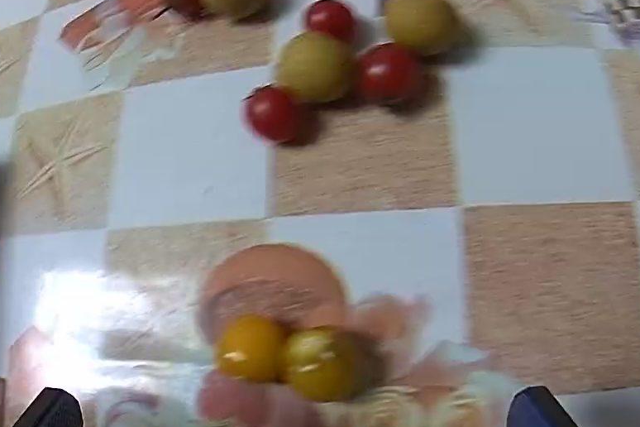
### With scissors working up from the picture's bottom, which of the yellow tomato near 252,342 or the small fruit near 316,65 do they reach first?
the yellow tomato

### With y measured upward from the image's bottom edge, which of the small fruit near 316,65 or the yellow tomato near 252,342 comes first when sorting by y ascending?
the yellow tomato

